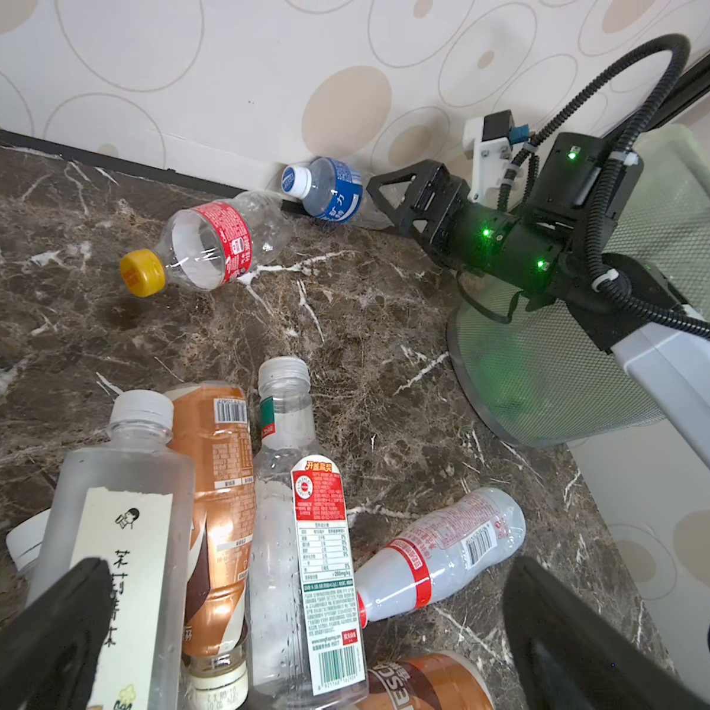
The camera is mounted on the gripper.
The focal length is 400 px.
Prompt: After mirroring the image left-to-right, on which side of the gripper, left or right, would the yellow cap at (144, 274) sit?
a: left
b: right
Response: b

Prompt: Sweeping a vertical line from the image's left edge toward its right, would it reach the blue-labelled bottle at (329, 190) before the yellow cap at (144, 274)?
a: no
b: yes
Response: a

